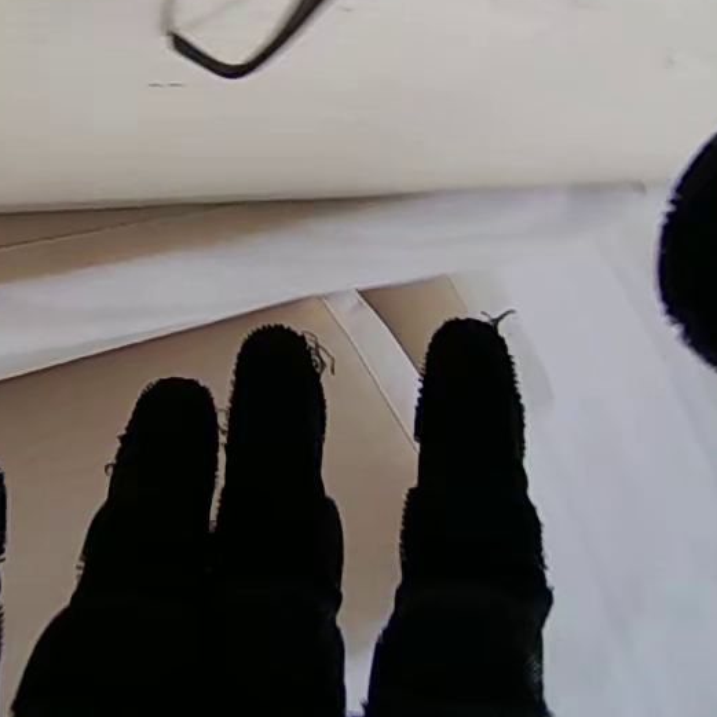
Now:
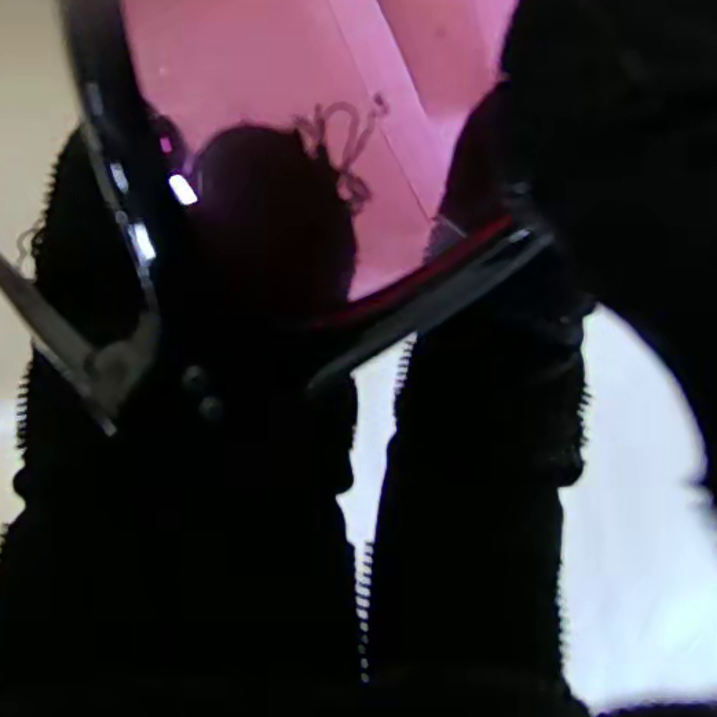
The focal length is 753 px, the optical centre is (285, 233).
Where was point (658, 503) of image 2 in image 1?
out of view
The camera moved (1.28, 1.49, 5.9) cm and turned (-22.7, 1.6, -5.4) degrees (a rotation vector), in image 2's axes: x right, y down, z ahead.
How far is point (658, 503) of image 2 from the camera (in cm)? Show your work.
Same point in image 1: out of view, so can't triangulate
Estimated depth ≈ 59.5 cm
